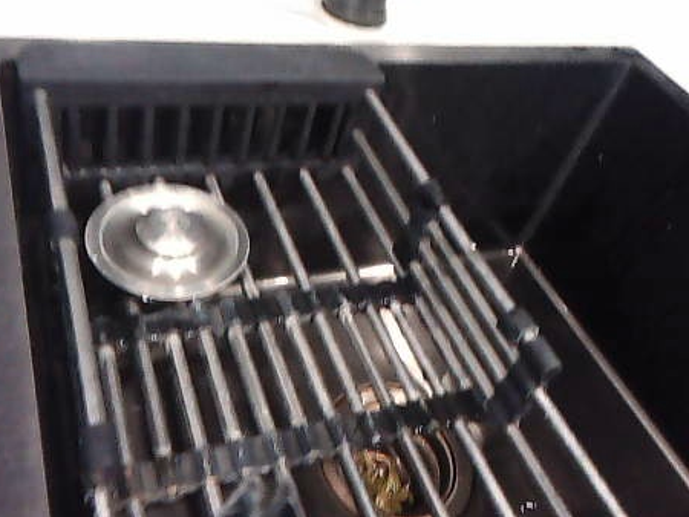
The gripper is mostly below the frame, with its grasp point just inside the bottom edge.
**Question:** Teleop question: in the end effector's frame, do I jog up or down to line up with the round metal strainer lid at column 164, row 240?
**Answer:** down

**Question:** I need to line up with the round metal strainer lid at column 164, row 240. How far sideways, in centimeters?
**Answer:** 8.4 cm to the left

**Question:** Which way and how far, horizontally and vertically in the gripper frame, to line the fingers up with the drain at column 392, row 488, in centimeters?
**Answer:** 4.6 cm to the right; 31.3 cm down

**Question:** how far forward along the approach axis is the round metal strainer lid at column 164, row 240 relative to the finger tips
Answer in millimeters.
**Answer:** 254 mm

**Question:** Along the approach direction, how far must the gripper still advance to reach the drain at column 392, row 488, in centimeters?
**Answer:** 27.3 cm

